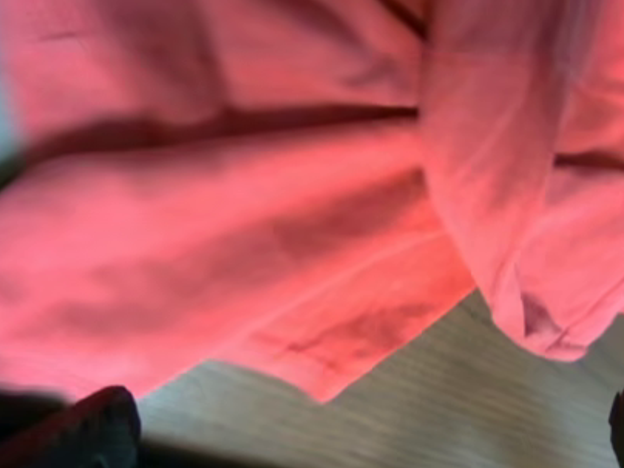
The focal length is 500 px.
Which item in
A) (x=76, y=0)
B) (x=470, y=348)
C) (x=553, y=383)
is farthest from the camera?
(x=553, y=383)

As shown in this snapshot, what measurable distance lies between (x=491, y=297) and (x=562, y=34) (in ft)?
0.32

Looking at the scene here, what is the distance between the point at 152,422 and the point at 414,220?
134 millimetres

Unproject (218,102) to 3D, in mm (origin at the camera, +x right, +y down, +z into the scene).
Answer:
(-28, -41, 160)

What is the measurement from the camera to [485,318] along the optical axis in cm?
22.9

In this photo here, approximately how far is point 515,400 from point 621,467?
188mm

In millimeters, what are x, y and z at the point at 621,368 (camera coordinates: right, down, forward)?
(180, 79, 270)

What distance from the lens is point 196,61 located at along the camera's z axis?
15.4cm

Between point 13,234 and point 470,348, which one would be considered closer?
point 13,234

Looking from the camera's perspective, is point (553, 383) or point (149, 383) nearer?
point (149, 383)

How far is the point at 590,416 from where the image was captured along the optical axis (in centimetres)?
28.4

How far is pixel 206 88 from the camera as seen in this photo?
15.8 centimetres

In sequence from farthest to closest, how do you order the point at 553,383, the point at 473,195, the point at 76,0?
the point at 553,383 → the point at 473,195 → the point at 76,0

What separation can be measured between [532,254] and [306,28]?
4.89 inches

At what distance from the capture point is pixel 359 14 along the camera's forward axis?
15.5cm

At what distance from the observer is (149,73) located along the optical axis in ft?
0.51

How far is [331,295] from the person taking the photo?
0.20 m

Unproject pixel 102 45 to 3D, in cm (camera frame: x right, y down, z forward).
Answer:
(-5.8, -5.3, 15.0)

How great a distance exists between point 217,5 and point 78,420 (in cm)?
11.7

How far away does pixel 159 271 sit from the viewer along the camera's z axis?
0.579 feet

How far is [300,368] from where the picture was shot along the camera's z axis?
0.21 m

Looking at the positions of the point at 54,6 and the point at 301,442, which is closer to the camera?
the point at 54,6

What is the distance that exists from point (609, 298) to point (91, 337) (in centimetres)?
21.4
